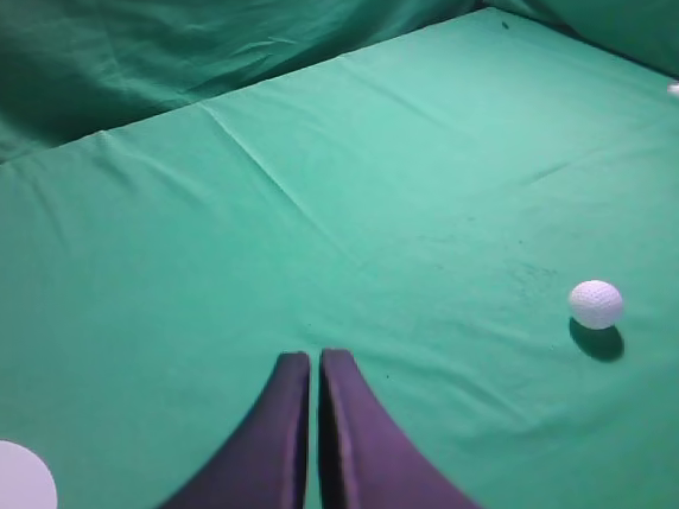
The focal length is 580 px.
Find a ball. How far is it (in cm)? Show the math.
Location: (595, 298)
Edge pixels: (595, 280), (595, 329)
Span in the image = 329 - 280 = 49 px
Physical span: about 3.9 cm
Distance = focal length * physical span / span in the image = 580 * 3.9 / 49 = 46.2 cm
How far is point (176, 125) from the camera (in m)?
0.729
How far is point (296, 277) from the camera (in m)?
0.541
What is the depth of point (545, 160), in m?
0.660
